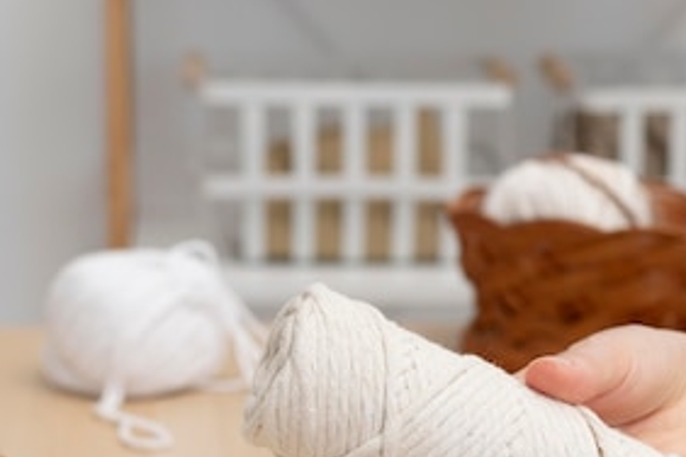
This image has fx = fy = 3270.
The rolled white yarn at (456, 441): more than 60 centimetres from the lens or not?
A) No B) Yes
B
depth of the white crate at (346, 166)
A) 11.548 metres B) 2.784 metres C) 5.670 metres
B
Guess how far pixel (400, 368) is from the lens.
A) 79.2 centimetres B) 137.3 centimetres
B
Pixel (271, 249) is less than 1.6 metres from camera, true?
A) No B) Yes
A
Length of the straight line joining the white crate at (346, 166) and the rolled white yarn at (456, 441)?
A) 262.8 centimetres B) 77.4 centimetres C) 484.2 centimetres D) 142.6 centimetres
D
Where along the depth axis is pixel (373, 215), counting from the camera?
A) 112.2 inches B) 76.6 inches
A
